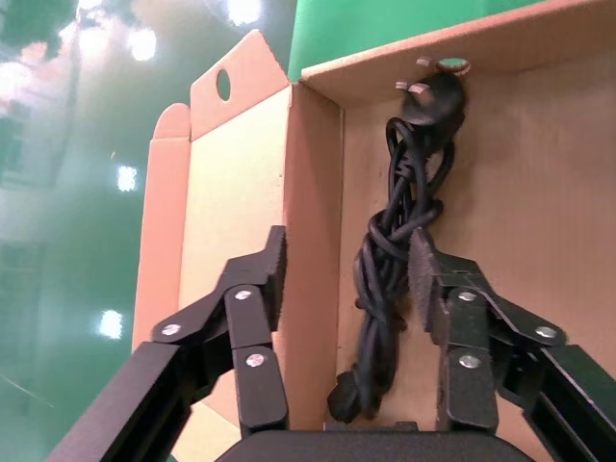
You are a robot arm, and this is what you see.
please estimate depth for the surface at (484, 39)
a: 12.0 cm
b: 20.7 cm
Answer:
b
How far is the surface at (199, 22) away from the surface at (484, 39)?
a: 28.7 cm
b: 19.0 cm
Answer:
a
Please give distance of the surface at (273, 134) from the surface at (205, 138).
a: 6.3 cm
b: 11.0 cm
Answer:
b
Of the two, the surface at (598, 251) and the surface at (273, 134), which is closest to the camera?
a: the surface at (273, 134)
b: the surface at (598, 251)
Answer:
b
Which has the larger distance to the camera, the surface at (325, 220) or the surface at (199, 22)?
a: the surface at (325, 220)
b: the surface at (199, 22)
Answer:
b
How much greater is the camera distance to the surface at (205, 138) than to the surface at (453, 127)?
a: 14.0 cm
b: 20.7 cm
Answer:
a
